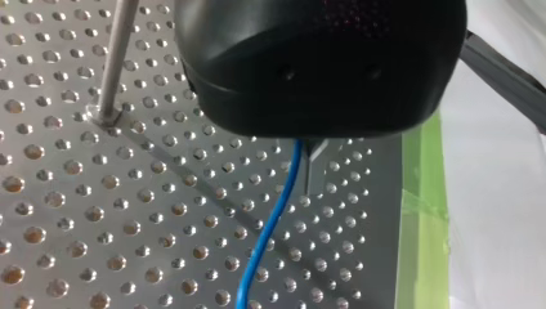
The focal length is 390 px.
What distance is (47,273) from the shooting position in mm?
187

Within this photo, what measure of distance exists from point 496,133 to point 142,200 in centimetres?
39.2

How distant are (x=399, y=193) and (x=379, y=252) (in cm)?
6.1

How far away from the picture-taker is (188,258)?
0.221 m

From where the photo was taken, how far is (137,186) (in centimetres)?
22.4

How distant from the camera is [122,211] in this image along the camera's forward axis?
215 millimetres

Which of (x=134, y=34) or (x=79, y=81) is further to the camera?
(x=134, y=34)

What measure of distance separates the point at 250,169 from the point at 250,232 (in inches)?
1.73

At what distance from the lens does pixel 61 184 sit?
0.206 meters

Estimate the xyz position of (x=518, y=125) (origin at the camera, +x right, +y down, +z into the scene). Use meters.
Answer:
(0.291, -0.050, 0.475)

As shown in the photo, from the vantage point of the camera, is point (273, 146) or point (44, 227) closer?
point (44, 227)

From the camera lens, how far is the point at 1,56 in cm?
21.8

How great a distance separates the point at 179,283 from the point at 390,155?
20.9cm

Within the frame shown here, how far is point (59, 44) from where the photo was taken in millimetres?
237

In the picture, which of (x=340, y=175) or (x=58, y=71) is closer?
(x=58, y=71)

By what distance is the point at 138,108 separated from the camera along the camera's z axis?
9.61 inches

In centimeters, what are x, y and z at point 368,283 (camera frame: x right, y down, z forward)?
(6.3, 8.1, 27.2)

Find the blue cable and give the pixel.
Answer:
[267,232]
